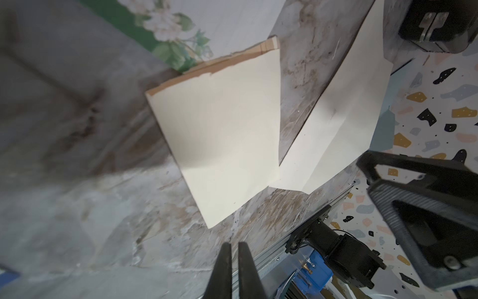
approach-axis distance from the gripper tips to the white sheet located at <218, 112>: 0.050 m.
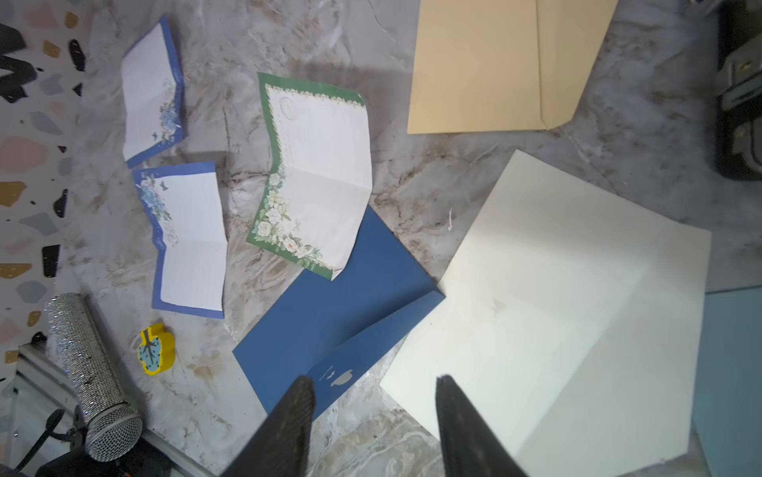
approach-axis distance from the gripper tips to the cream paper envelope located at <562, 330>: 0.083 m.
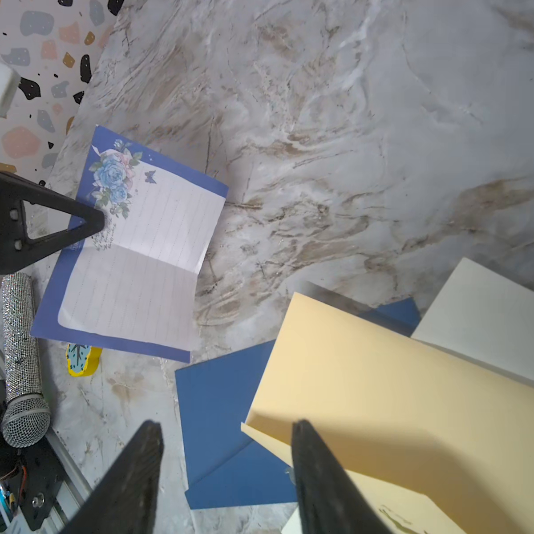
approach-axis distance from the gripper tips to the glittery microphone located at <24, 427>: 0.169 m.
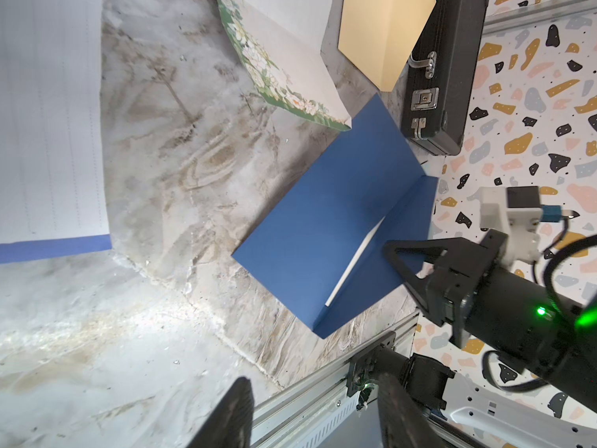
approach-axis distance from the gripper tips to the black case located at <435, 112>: 0.385 m.
